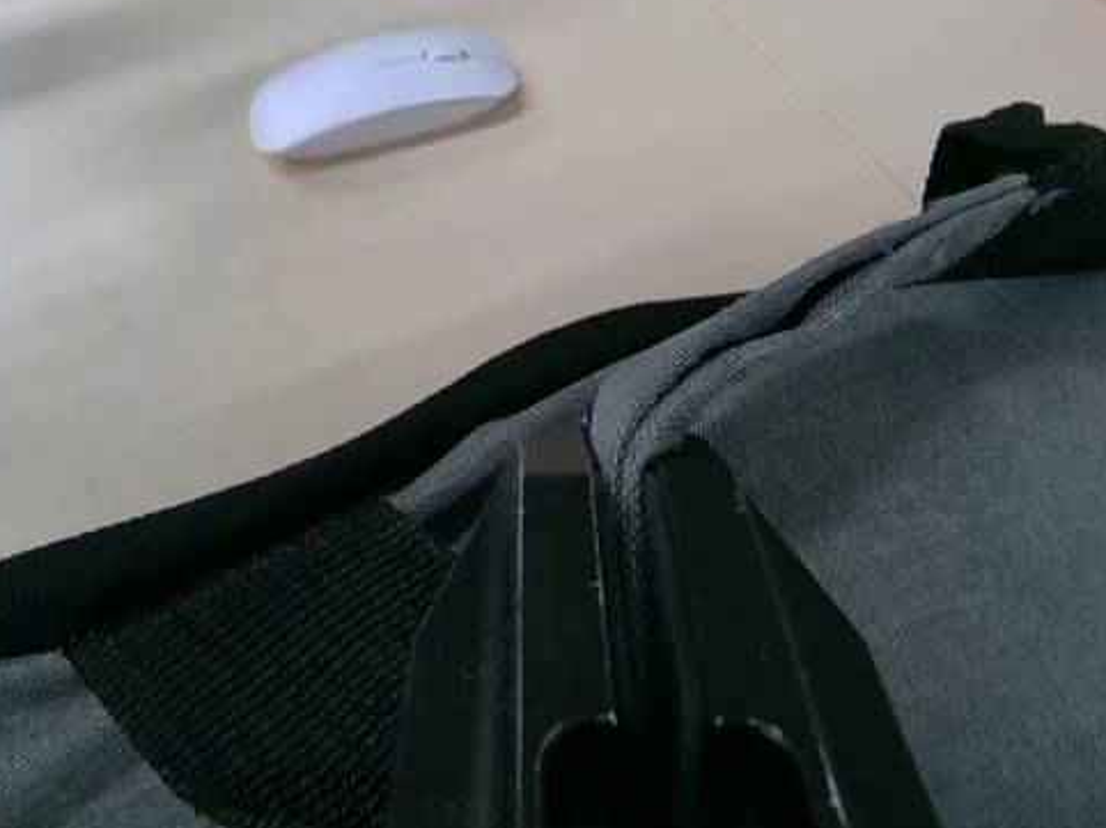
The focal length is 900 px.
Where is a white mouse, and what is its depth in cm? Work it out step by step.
Position in the image: (384, 90)
Opposite edges: (251, 124), (506, 57)
Apparent size = √((506 − 251)² + (124 − 57)²) = 264 px
Physical size ≈ 10.3 cm
Depth = focal length × physical size / apparent size = 900 × 10.3 / 264 = 35.1 cm
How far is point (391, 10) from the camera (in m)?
0.40
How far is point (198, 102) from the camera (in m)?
0.36
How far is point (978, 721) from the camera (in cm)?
10.5
